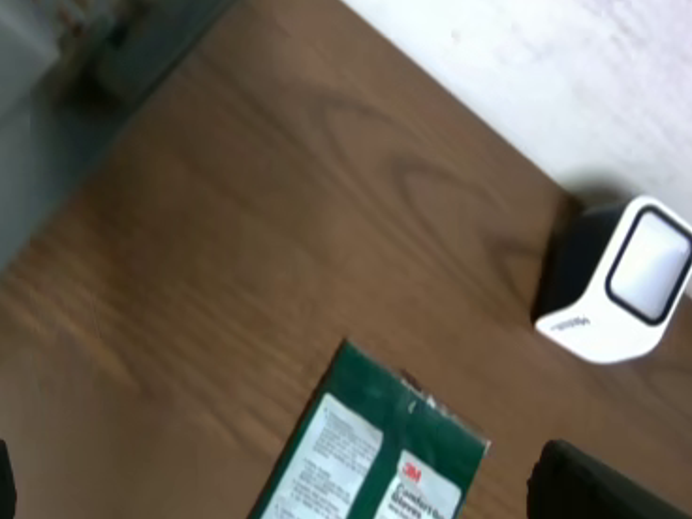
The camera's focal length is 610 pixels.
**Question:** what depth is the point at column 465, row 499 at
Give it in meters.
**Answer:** That's 0.467 m.

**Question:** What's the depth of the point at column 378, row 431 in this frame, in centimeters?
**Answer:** The camera is 43.1 cm from the point at column 378, row 431.

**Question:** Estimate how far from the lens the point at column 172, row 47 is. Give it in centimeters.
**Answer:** 11.0 cm, roughly.

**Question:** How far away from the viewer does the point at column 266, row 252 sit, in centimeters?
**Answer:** The depth is 42.3 cm.

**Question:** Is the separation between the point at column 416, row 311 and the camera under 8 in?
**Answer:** No.

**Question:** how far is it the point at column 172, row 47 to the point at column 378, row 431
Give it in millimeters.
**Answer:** Roughly 362 mm.

